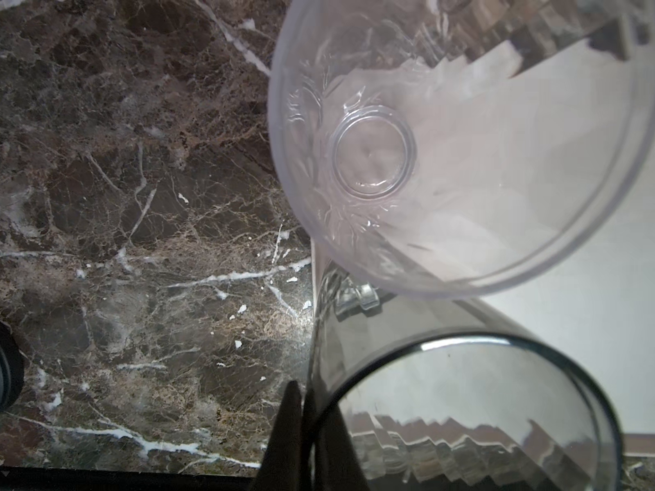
Give me the range from the camera to the point at x=4, y=169.
Answer: Around 20.3 cm.
Tell me the distance between the point at x=44, y=211 and the point at x=105, y=340.
Answer: Around 11.4 cm.
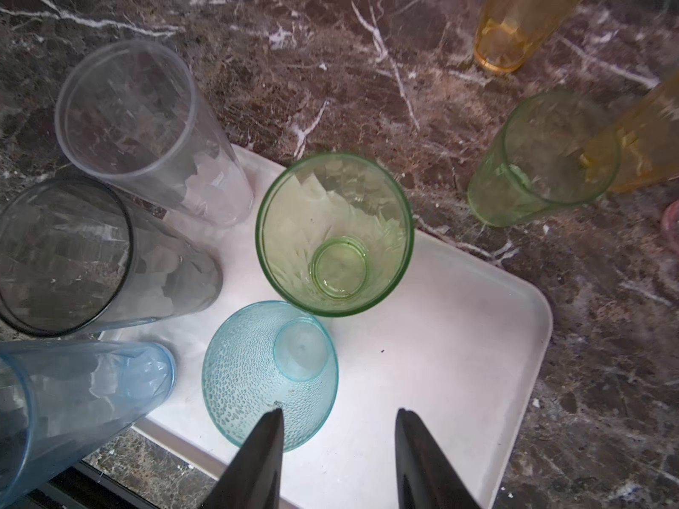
Give me the range from the camera to the point at x=534, y=91.
Answer: Around 31.7 cm.
Tell me the distance between the point at x=304, y=439 and the point at x=489, y=32.
Answer: Around 36.7 cm.
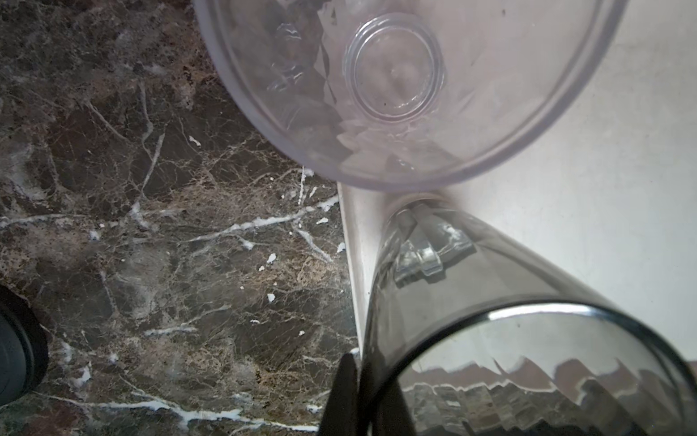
Give me the range from the camera to the point at x=138, y=280.
Answer: Around 25.5 cm.
Tell me the distance between the point at x=292, y=355 and the point at x=392, y=404.
Answer: Around 19.9 cm.
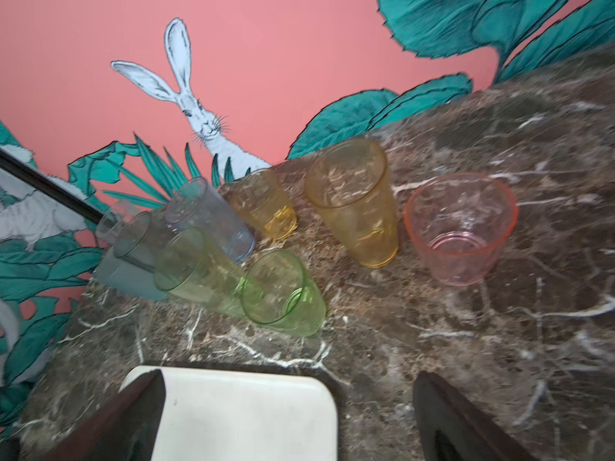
Give me the range from the camera to the point at x=35, y=245.
Answer: Around 61.7 cm.
Tell me the distance between the point at x=424, y=21 and the point at x=73, y=427.
Answer: Around 83.2 cm.
